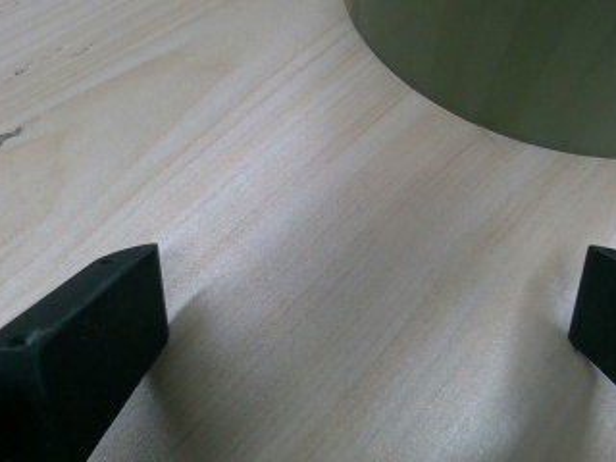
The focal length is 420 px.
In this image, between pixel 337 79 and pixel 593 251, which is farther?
pixel 337 79

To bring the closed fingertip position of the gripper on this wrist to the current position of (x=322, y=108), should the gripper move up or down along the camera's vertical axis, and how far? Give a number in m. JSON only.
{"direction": "up", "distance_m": 0.045}

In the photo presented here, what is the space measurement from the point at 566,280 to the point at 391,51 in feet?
0.268

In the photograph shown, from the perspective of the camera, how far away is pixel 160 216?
0.113 m

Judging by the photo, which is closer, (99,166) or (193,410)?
(193,410)

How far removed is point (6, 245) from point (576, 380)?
0.466 ft

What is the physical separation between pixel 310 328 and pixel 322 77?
0.080m

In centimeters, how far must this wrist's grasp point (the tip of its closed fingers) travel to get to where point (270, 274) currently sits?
2.7

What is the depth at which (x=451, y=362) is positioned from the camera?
0.302ft

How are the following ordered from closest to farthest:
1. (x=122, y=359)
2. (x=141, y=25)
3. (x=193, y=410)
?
(x=122, y=359)
(x=193, y=410)
(x=141, y=25)

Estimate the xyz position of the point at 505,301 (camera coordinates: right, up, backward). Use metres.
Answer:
(0.048, -0.017, -0.098)

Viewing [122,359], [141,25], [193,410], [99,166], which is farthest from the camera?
[141,25]

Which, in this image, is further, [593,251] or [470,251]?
[470,251]

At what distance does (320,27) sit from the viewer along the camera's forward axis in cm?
14.4

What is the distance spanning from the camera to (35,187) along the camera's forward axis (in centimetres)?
11.9

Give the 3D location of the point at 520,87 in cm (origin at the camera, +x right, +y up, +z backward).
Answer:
(5.4, 3.6, -10.3)

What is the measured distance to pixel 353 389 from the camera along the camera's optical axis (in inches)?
3.58

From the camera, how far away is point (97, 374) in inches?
2.55

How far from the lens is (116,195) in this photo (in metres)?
0.117

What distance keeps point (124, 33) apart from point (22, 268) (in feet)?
0.284

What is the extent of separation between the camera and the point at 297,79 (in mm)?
133

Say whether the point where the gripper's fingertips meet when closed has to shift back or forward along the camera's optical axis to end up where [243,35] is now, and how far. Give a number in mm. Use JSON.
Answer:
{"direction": "forward", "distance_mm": 31}

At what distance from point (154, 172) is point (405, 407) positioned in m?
0.089

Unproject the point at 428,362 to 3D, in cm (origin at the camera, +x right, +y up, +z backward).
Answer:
(2.7, -3.0, -9.2)

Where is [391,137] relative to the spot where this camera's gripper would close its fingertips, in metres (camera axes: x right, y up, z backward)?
(0.009, 0.035, -0.008)

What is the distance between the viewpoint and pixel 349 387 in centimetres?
9.1

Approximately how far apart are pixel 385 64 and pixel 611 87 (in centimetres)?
6.4
